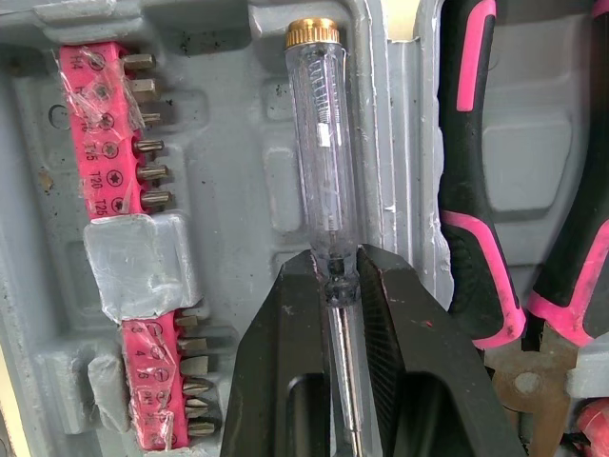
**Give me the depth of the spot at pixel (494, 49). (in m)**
About 0.103 m.

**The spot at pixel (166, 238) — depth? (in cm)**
About 10.9 cm.

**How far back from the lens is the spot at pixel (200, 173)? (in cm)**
About 11.1 cm.

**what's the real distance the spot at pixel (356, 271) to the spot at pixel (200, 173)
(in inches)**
About 2.1 in.

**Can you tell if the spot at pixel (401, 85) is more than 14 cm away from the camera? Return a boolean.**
False

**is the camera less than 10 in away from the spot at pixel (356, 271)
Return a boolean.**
True

